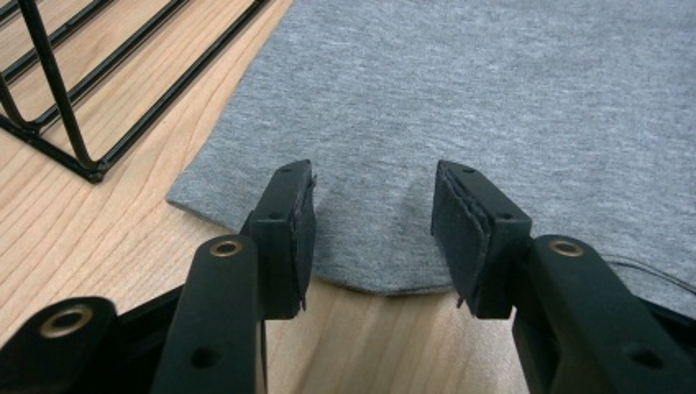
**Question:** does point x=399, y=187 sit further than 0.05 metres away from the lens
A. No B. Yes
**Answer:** B. Yes

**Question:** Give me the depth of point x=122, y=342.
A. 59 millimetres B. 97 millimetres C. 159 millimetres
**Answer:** A. 59 millimetres

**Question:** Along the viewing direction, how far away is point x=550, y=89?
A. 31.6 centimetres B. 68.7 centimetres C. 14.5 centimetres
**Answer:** C. 14.5 centimetres

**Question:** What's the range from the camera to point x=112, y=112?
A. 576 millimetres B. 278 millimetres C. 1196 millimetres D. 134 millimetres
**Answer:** D. 134 millimetres

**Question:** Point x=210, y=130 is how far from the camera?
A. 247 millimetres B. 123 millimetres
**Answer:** B. 123 millimetres

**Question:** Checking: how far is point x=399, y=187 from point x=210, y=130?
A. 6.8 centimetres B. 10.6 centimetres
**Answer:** A. 6.8 centimetres

